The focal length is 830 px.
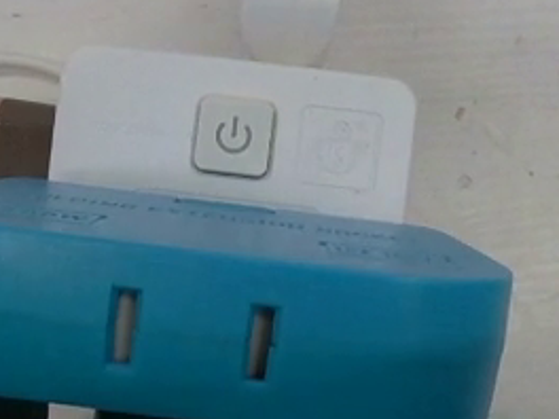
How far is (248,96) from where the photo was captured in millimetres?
133

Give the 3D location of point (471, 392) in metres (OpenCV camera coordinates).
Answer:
(0.020, 0.020, 0.088)

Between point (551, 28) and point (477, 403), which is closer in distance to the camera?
point (477, 403)

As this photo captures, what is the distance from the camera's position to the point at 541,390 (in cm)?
20.3

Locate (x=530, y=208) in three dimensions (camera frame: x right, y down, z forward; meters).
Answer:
(0.065, 0.000, 0.215)

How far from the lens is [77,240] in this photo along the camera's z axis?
8.5 cm

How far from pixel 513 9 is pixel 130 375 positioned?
18.0 cm

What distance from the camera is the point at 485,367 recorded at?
8.9 centimetres

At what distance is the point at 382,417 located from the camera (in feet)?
0.280

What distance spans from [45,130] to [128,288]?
7.4cm

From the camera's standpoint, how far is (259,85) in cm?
13.4

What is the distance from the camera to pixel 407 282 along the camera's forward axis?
0.280 feet

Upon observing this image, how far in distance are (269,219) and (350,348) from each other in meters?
0.033

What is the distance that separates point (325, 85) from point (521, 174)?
10.0 centimetres

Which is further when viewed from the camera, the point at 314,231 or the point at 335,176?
the point at 335,176

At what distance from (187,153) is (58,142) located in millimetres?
21

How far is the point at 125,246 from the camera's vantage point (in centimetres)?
8.5

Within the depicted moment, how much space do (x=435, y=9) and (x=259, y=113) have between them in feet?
0.371

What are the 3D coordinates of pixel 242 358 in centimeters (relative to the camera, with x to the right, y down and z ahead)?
(-0.4, 1.6, 8.5)

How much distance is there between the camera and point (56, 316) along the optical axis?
85mm

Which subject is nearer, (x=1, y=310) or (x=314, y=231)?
(x=1, y=310)

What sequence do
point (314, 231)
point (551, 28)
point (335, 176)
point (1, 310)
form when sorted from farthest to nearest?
point (551, 28) → point (335, 176) → point (314, 231) → point (1, 310)

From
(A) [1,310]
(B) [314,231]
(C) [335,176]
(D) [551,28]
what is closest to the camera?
(A) [1,310]
